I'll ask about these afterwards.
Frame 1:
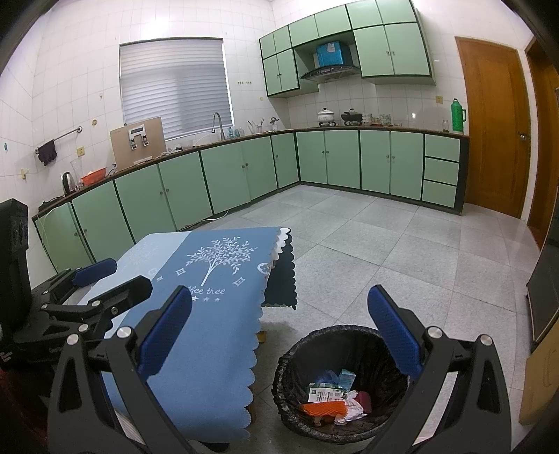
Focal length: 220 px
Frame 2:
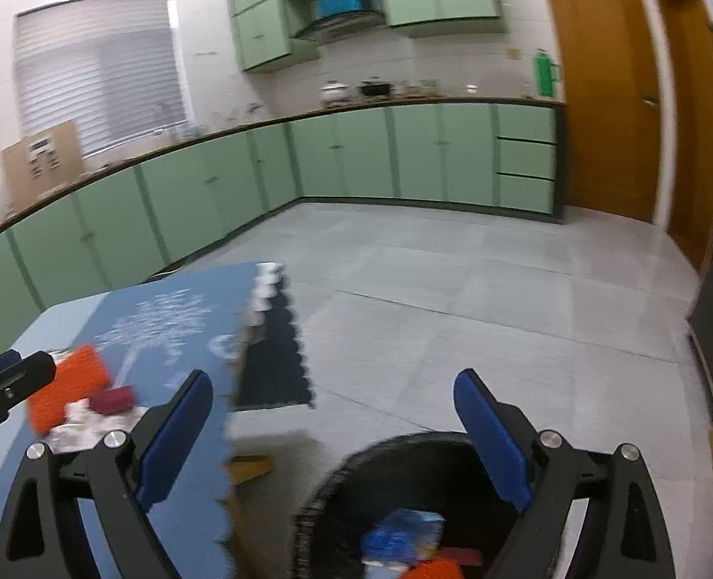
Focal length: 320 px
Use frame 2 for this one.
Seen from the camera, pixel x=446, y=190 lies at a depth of 203 cm.
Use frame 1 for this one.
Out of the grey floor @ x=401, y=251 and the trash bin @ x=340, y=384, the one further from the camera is the grey floor.
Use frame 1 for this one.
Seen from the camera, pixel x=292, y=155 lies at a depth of 273 cm.
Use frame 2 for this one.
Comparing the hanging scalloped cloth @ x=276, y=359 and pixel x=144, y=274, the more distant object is pixel x=144, y=274.
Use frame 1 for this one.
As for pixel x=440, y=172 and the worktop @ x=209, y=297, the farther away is pixel x=440, y=172.
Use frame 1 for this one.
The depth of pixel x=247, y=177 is 231 cm.
